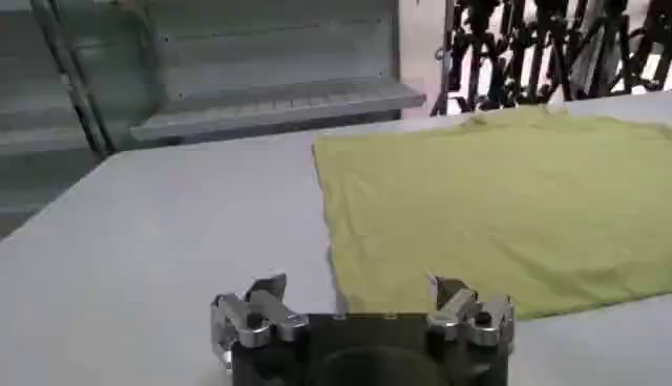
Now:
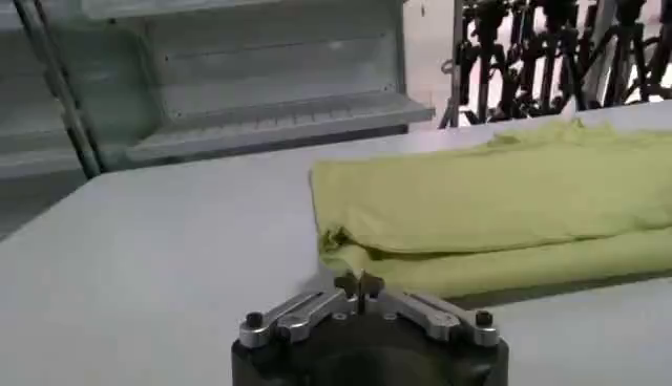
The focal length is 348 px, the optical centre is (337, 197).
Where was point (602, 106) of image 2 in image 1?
[587, 97]
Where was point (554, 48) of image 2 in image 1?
[543, 38]
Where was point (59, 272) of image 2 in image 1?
[100, 233]
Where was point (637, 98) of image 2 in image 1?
[621, 89]
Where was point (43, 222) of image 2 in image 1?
[74, 194]
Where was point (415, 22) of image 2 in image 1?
[410, 10]
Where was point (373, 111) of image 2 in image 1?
[368, 96]
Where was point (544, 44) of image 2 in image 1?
[533, 34]
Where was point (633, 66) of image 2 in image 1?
[618, 57]
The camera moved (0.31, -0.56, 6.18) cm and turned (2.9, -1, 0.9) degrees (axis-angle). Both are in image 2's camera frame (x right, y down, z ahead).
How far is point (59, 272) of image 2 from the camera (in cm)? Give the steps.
In image 1: (100, 233)
Lens distortion: small
Without the rotation = (100, 233) rotated by (-2.9, 1, -0.9) degrees = (108, 254)
Shift in x = 108 − 59 = 49 px
Pixels from centre = 108 − 337 = -229 px
Depth = (focal length × move right − pixels from centre × move ahead) ÷ shift = (348 × 0.31 − (-229) × 6.18) ÷ 49 = (107.88 − (-1415.22)) ÷ 49 = 1523.1 ÷ 49 = 31.1 cm
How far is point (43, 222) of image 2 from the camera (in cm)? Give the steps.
In image 1: (74, 194)
Lens distortion: small
Without the rotation = (74, 194) rotated by (-2.9, 1, -0.9) degrees = (83, 216)
Shift in x = 83 − 43 = 40 px
Pixels from centre = 83 − 337 = -254 px
Depth = (focal length × move right − pixels from centre × move ahead) ÷ shift = (348 × 0.31 − (-254) × 6.18) ÷ 40 = (107.88 − (-1569.72)) ÷ 40 = 1677.6 ÷ 40 = 41.9 cm
